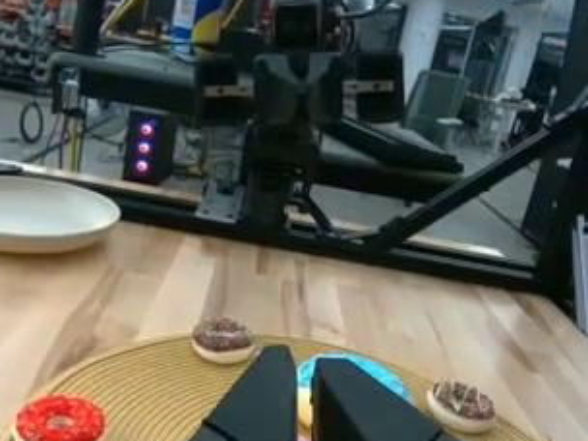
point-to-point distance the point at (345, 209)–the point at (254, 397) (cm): 73.0
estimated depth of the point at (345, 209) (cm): 80.7
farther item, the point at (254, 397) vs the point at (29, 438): point at (29, 438)
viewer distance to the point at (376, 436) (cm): 7.2
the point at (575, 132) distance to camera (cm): 72.1
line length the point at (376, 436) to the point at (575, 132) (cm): 72.5
